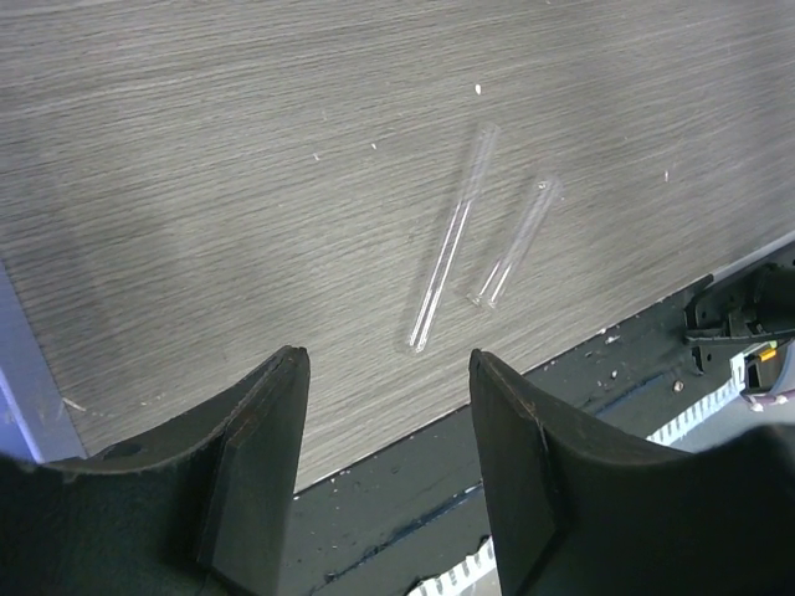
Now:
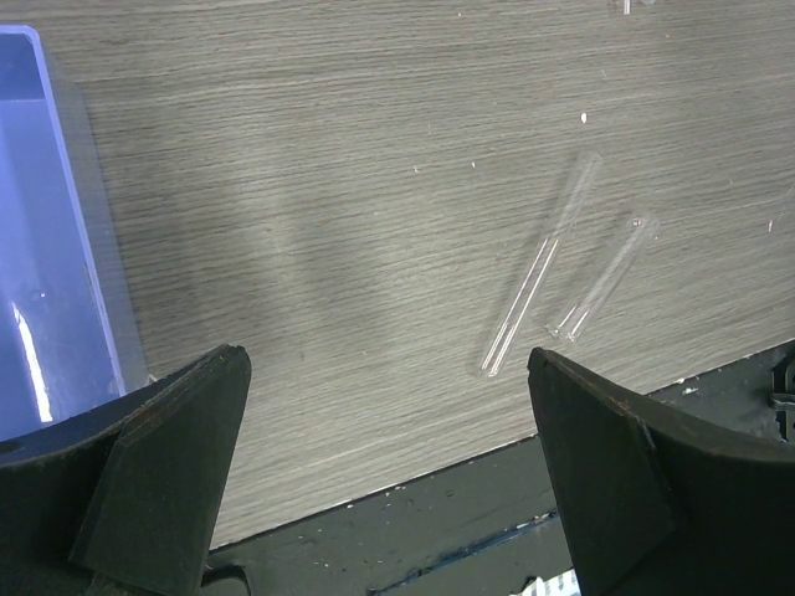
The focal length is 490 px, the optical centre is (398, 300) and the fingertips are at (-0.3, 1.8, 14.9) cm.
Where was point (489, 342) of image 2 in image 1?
[413, 318]
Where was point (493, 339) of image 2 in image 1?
[417, 315]
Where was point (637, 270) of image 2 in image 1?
[549, 231]
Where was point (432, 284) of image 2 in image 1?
[349, 269]
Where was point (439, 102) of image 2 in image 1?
[330, 87]
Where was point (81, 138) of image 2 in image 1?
out of view
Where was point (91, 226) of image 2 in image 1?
out of view
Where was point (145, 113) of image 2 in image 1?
[14, 127]
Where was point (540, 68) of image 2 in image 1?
[429, 44]
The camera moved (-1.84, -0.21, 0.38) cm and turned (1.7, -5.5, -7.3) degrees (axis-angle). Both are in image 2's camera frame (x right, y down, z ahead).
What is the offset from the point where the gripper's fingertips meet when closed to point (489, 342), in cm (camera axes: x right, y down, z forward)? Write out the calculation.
Match in image 1: (413, 318)
Lens distortion: small
Corrected for the turn = (413, 318) rotated by (-1.7, 5.5, 7.3) degrees = (457, 338)
Shift in x = 457 - 489 = -32 px
Pixels from centre = 457 - 398 = 59 px
Depth = (focal length × move right - pixels from centre × move ahead) / shift = (490 × (-1.84) - 59 × 0.38) / (-32) = (-901.6 - 22.42) / (-32) = -924.02 / (-32) = 28.9 cm
Right of the camera = (x - centre x) × depth / focal length = (489 - 398) × 28.9 / 490 = 5.4 cm
Down from the camera = (y - centre y) × depth / focal length = (342 - 300) × 28.9 / 490 = 2.5 cm
Offset = (right, down, depth) - fingertips = (5.4, 2.5, 28.9) - (-0.3, 1.8, 14.9) = (5.7, 0.7, 14.0) cm
Between the fingers? no
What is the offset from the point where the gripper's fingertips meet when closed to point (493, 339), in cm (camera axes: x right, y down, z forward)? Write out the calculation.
Match in image 1: (417, 315)
Lens distortion: small
Corrected for the turn = (417, 315) rotated by (-1.7, 5.5, 7.3) degrees = (461, 335)
Shift in x = 461 - 493 = -32 px
Pixels from centre = 461 - 398 = 63 px
Depth = (focal length × move right - pixels from centre × move ahead) / shift = (490 × (-1.84) - 63 × 0.38) / (-32) = (-901.6 - 23.94) / (-32) = -925.54 / (-32) = 28.9 cm
Right of the camera = (x - centre x) × depth / focal length = (493 - 398) × 28.9 / 490 = 5.6 cm
Down from the camera = (y - centre y) × depth / focal length = (339 - 300) × 28.9 / 490 = 2.3 cm
Offset = (right, down, depth) - fingertips = (5.6, 2.3, 28.9) - (-0.3, 1.8, 14.9) = (5.9, 0.5, 14.0) cm
Between the fingers? no
